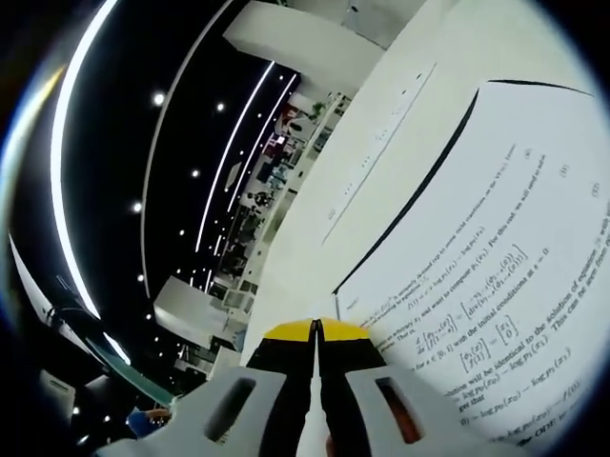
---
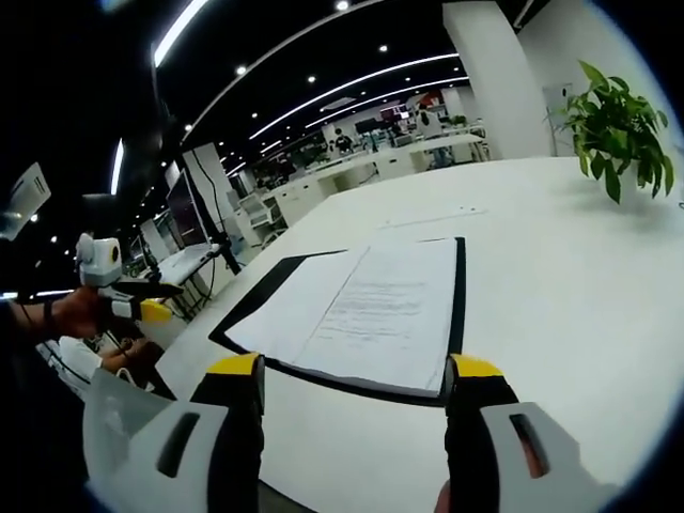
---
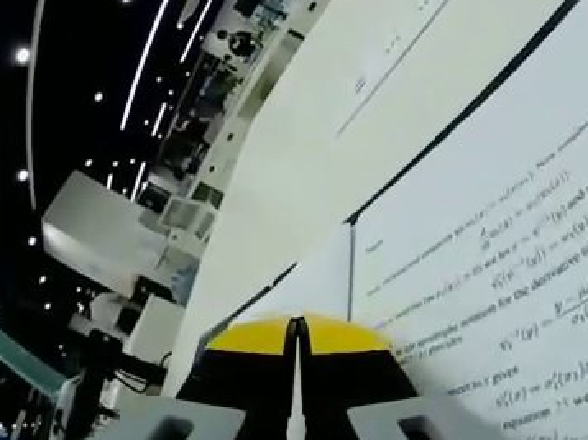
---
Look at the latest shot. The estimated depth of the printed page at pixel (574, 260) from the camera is 7.3 cm.
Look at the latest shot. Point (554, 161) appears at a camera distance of 9.0 cm.
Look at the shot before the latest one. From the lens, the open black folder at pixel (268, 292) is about 49.6 cm away.
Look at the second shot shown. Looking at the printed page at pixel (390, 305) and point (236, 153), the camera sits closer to the printed page at pixel (390, 305).
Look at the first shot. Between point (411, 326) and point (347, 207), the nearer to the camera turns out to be point (411, 326).
